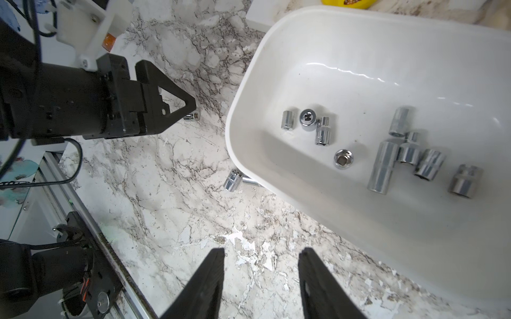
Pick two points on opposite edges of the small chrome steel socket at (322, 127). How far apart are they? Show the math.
True span ≈ 3.2 cm
Edge pixels: (321, 145), (324, 116)
Span in the image = √((324 − 321)² + (145 − 116)²) = 29 px
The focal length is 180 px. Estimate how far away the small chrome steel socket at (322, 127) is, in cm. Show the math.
Depth = focal length × true span ÷ span in the image = 180 × 3.2 ÷ 29 = 19.9 cm
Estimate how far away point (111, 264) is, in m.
0.317
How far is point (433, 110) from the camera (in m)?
0.173
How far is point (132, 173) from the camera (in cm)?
33.0
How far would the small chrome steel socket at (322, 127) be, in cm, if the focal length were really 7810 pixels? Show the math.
Depth = focal length × true span ÷ span in the image = 7810 × 3.2 ÷ 29 = 861.8 cm
